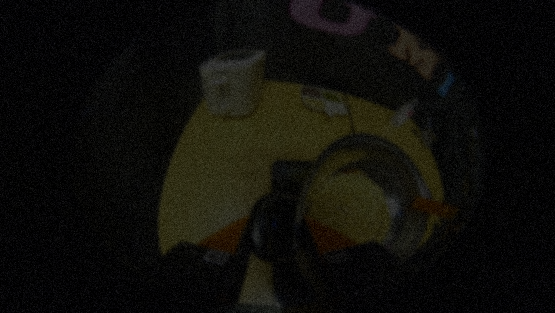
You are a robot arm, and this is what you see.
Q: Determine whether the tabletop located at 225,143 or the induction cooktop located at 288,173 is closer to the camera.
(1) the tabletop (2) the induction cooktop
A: 2
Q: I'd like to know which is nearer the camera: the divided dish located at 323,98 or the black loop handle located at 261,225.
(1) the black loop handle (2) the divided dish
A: 1
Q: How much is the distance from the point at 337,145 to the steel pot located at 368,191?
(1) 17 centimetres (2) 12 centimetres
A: 2
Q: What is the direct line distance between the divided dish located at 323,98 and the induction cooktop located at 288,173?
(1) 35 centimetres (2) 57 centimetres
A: 1
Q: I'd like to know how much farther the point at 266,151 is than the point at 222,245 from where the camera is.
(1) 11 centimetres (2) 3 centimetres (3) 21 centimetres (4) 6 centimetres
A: 3
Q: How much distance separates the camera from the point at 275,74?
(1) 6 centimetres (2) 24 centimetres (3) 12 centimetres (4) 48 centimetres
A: 4
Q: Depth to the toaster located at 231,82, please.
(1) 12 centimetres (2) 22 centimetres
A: 2
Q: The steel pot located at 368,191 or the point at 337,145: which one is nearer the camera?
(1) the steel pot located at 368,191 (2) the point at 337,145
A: 2
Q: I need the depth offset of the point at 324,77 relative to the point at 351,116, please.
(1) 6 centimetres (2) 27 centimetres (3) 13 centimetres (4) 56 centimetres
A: 1
